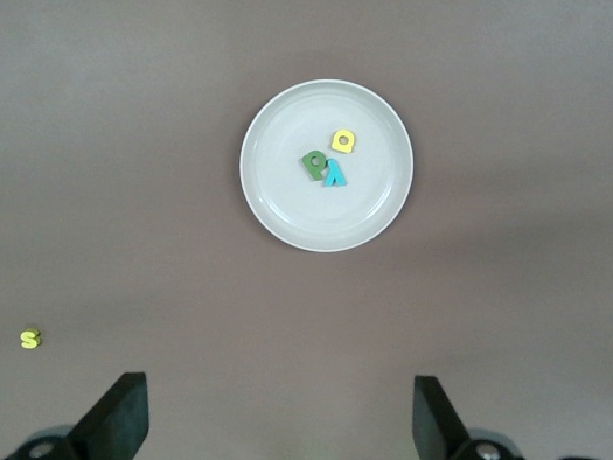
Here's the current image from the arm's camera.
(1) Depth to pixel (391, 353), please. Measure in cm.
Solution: About 61.0cm.
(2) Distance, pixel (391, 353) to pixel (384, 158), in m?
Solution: About 0.264m.
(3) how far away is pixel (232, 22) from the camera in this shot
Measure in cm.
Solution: About 49.4cm.
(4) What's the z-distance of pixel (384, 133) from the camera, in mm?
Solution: About 519mm.
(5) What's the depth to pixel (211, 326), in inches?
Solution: About 23.5in.
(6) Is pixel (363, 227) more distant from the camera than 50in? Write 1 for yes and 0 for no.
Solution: 0
